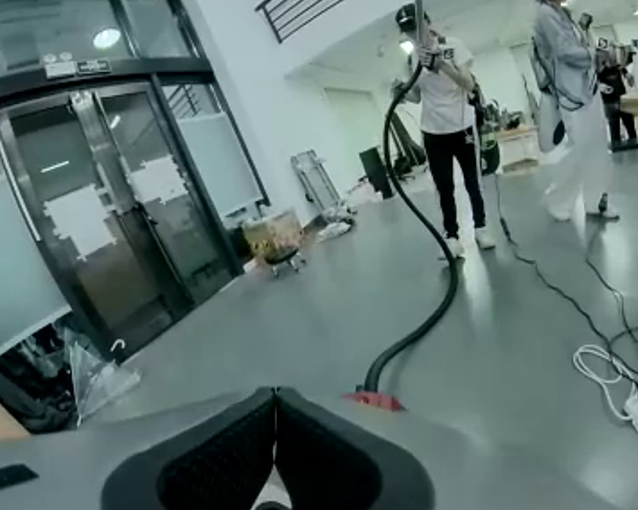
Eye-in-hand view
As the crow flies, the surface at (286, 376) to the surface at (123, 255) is 1.8 meters.
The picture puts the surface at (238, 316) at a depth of 2.0 meters.
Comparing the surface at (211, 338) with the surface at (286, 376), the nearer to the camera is the surface at (286, 376).
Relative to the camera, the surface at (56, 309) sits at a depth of 1.5 meters.
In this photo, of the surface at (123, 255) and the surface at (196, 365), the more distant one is the surface at (123, 255).
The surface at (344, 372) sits 1.1 meters from the camera.
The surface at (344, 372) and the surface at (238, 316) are 1.2 meters apart.
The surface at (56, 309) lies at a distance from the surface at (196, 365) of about 1.3 meters.
